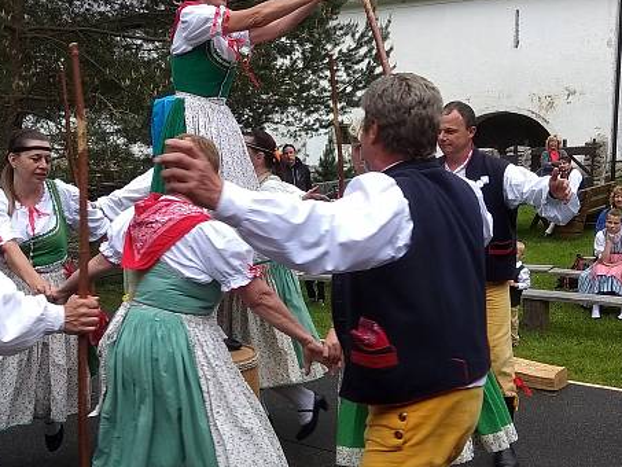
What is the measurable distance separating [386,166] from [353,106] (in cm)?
718

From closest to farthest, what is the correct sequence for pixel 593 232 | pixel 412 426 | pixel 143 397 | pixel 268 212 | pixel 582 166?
pixel 268 212, pixel 412 426, pixel 143 397, pixel 593 232, pixel 582 166

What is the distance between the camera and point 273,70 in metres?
8.91

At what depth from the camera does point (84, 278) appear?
8.83 ft

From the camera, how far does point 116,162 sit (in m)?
8.59

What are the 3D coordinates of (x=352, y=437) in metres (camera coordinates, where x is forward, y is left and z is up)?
(3.08, -0.15, -0.74)

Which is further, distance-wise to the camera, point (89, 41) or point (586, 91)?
point (586, 91)

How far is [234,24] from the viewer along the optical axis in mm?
3241

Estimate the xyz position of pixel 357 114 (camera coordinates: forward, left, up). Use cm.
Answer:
(1739, -94, 242)

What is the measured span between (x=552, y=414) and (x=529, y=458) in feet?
2.65

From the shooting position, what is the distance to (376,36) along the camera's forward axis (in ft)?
10.0

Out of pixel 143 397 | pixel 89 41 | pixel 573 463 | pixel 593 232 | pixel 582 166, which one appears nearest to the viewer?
pixel 143 397

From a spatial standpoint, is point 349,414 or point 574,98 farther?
point 574,98

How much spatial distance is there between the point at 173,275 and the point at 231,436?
572 millimetres

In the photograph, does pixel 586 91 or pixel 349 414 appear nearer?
pixel 349 414

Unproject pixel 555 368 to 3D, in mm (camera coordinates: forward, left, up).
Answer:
(5658, -1587, -882)

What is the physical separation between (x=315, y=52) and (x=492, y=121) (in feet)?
42.7

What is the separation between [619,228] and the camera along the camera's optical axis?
339 inches

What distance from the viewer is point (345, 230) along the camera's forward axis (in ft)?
6.58

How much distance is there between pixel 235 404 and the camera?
2870mm

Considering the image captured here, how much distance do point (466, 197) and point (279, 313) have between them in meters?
0.86

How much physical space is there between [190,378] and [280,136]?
8229 millimetres

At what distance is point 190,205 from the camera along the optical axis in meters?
2.85
